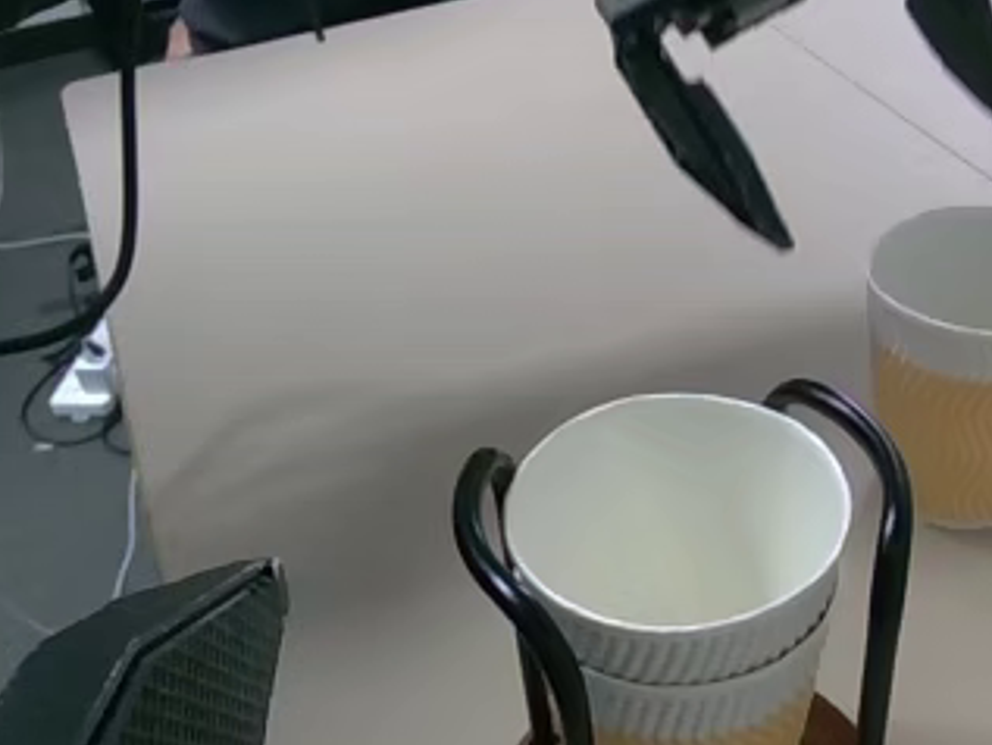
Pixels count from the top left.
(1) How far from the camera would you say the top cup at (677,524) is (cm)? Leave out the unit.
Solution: 29.1
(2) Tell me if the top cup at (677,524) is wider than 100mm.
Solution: No.
